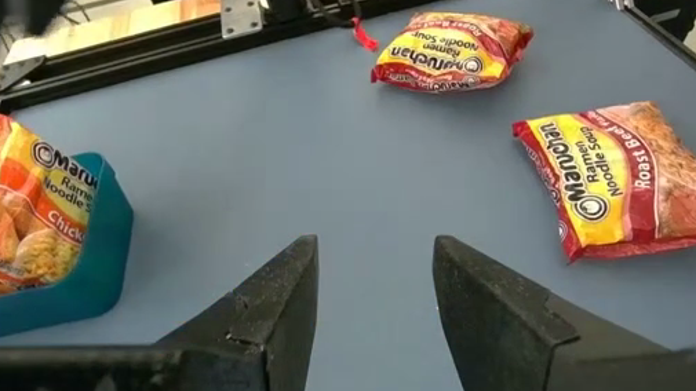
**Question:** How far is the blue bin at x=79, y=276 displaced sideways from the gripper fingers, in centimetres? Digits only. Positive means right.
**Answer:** -18.9

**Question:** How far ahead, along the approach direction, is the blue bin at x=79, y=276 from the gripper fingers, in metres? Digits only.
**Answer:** 0.169

